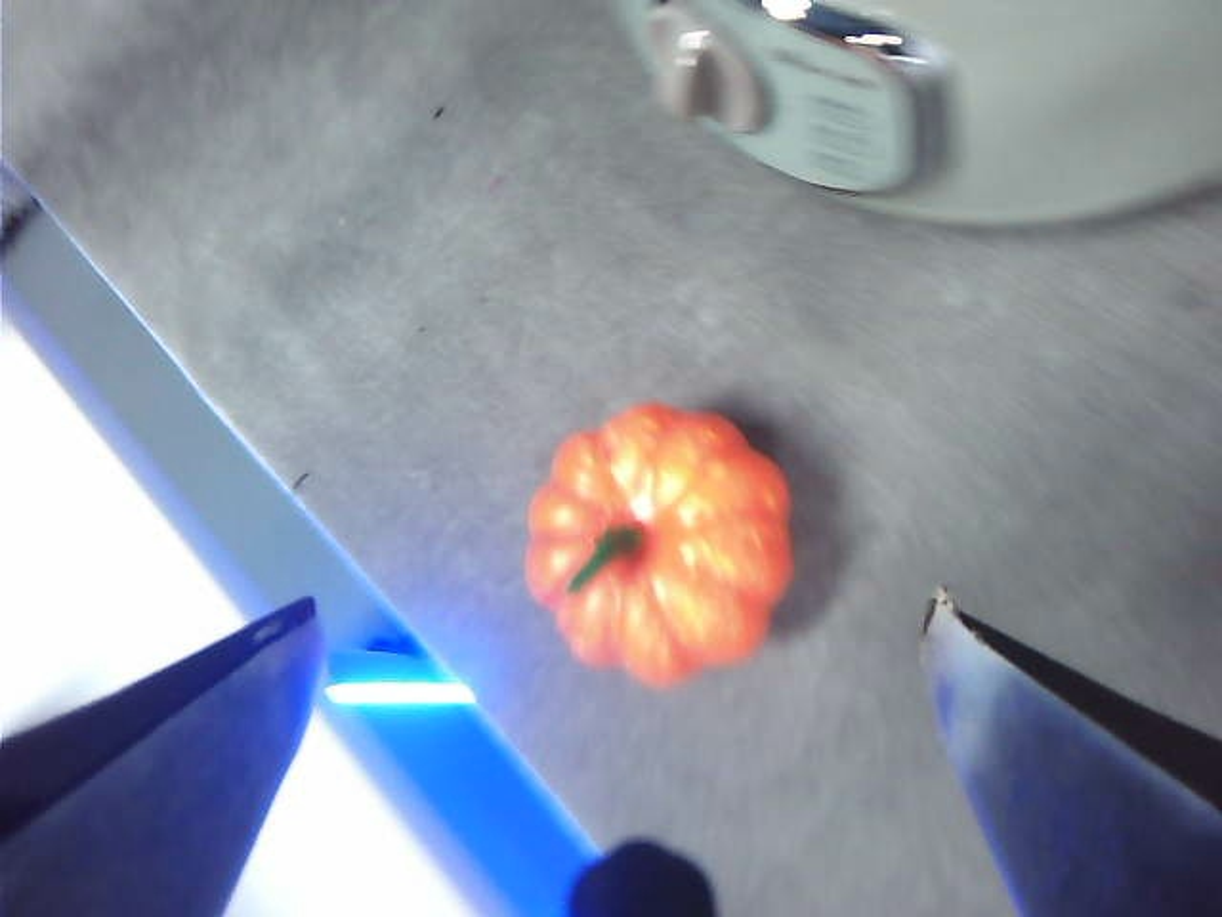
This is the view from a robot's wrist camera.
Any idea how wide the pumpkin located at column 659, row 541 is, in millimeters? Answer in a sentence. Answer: In reality, the pumpkin located at column 659, row 541 is 81 mm wide.
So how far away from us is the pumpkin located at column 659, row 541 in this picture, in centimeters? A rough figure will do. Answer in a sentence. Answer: From the viewpoint of this photo, the pumpkin located at column 659, row 541 is 25 cm away.
